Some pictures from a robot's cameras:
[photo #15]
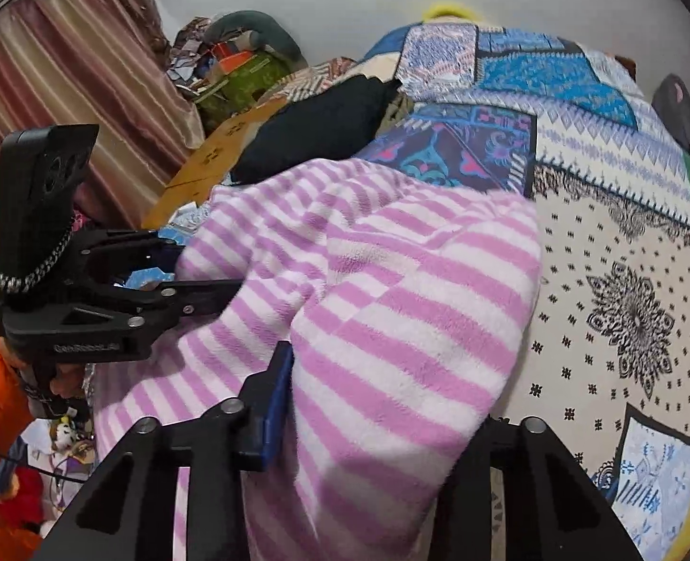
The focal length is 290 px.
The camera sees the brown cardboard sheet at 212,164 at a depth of 0.706 m.
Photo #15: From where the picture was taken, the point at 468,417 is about 0.065 m away.
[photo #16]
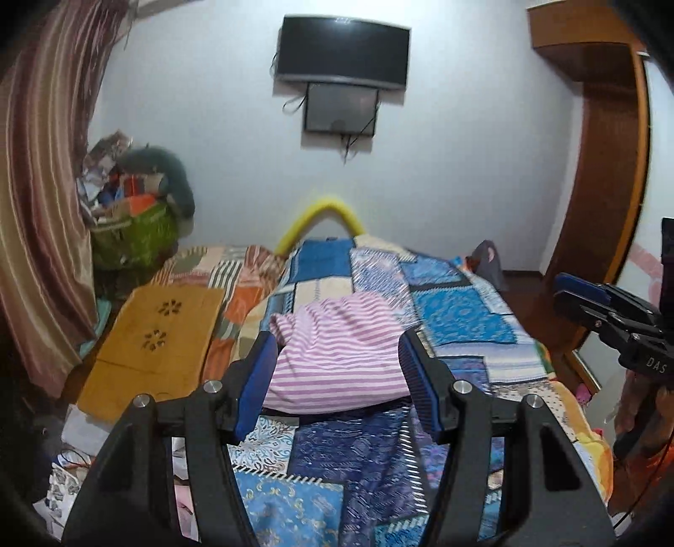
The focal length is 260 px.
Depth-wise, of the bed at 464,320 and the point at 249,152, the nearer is the bed at 464,320.
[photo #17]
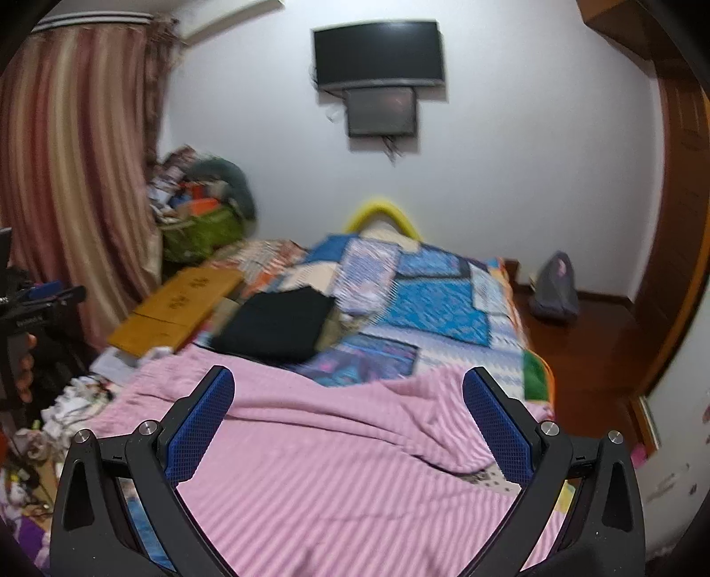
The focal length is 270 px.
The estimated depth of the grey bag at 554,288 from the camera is 1.258 m.
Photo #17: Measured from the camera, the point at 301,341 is 0.539 m away.
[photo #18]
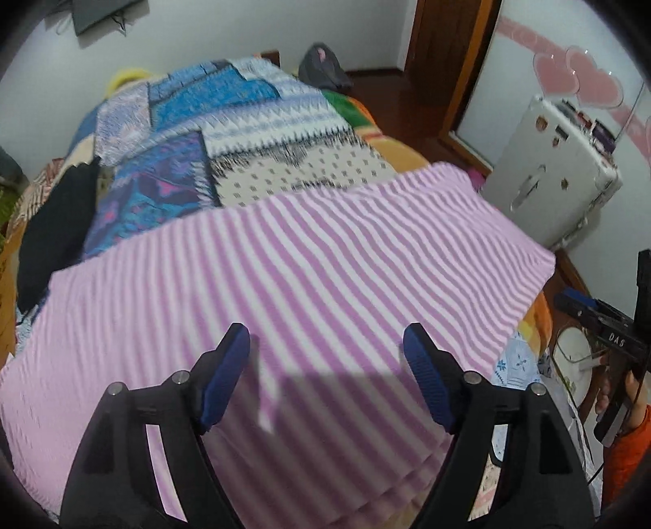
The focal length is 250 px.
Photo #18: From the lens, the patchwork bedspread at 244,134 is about 0.312 m away.
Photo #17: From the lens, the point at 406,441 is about 0.316 m away.
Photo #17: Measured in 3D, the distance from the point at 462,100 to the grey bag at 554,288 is 1.192 m.
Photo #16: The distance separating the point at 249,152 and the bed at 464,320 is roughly 1.386 m.
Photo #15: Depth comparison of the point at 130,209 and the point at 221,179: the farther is the point at 130,209.
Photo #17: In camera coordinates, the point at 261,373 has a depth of 0.460 m.
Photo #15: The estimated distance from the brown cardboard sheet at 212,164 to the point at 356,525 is 0.836 m.
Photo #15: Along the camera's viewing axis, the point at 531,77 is 0.299 m out.
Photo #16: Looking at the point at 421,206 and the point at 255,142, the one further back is the point at 421,206.
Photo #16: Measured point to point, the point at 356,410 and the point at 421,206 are 1.468 m apart.
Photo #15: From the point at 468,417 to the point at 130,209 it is 1.761 m.
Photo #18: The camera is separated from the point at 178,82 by 0.435 m.
